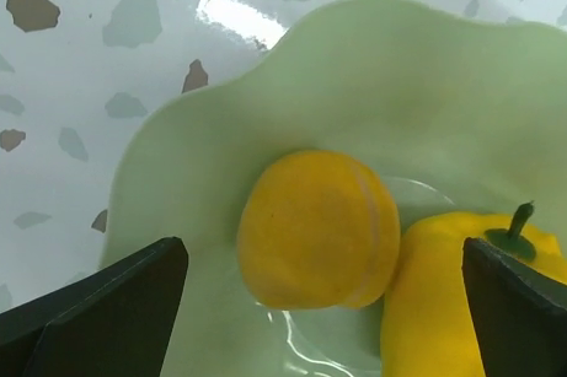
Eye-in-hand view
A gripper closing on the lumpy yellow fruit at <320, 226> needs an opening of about 5.7 cm.
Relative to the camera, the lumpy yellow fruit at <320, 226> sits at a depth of 16.1 cm.
